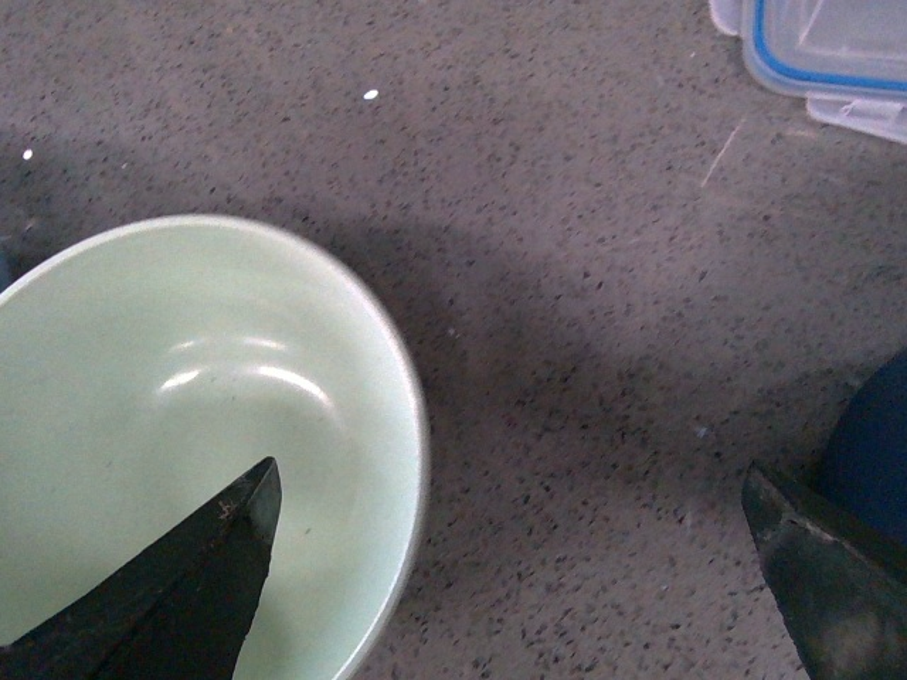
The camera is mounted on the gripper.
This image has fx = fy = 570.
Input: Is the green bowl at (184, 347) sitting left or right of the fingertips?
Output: left
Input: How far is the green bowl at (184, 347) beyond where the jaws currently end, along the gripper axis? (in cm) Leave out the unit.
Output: 7.5
